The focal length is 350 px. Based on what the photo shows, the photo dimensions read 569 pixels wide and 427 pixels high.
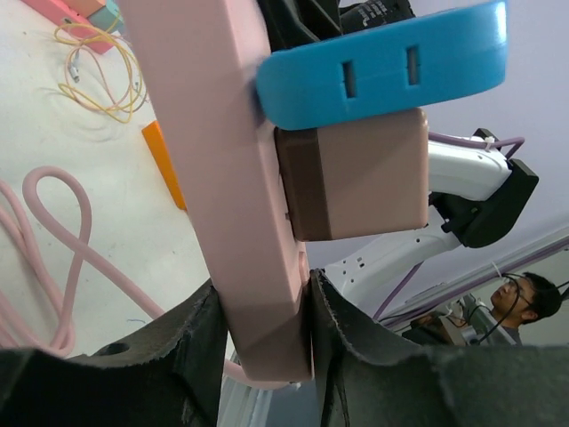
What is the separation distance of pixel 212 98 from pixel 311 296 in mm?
77

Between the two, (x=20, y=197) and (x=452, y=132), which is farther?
(x=452, y=132)

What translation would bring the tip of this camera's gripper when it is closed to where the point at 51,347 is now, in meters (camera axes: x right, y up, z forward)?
(-0.184, -0.081, 0.127)

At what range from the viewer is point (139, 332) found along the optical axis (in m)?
0.086

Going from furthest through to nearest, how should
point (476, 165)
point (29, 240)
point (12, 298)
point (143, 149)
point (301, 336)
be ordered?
point (143, 149), point (476, 165), point (29, 240), point (12, 298), point (301, 336)

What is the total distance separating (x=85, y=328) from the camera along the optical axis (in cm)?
31.3

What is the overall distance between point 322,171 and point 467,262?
30.14 inches

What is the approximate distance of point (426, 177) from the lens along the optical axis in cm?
10.1

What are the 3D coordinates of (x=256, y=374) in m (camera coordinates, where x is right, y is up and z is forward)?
(-0.013, -0.059, 0.129)

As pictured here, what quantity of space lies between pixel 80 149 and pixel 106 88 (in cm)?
17.8

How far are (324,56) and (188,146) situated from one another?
0.041 metres

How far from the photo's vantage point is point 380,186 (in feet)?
0.338

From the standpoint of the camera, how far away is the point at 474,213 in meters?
0.425

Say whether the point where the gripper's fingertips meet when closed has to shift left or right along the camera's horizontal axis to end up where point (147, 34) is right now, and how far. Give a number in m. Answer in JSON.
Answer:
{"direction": "left", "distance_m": 0.025}

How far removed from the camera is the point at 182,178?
0.096m

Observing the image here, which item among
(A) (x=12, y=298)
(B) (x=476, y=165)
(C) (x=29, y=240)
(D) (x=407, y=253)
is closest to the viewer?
(A) (x=12, y=298)

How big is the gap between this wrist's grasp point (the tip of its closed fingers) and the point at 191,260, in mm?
394

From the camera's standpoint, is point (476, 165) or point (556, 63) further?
point (556, 63)

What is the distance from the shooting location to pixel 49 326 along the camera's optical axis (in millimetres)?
287

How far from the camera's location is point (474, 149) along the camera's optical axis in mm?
381

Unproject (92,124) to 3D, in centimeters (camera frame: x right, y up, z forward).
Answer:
(-27.3, 12.7, 47.3)

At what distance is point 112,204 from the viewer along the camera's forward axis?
0.429m

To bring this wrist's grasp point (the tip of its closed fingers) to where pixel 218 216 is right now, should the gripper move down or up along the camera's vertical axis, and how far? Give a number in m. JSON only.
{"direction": "up", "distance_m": 0.024}

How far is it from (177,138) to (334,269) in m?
0.457

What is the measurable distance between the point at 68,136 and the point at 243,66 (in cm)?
43.0

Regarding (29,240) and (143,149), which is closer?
(29,240)

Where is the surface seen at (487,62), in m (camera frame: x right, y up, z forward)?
(0.044, 0.035, 0.077)
